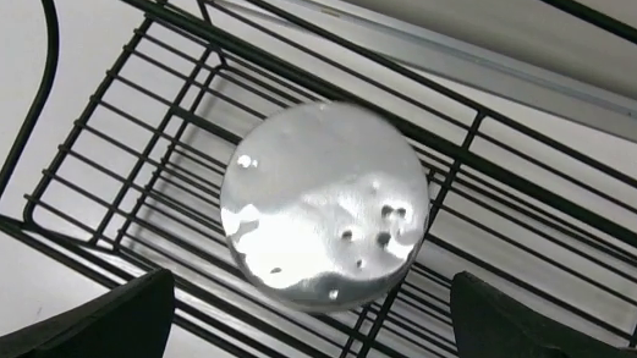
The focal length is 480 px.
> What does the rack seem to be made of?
It seems to be made of black-coated metal wire.
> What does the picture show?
A shiny, round silver object sits on a black wire rack over a pale surface, with dark gripper fingers at the bottom edge.
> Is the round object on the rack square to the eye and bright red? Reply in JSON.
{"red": false, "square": false, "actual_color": "silver", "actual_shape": "round"}
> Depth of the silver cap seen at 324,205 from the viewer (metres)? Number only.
0.128
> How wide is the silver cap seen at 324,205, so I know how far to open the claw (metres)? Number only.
0.057
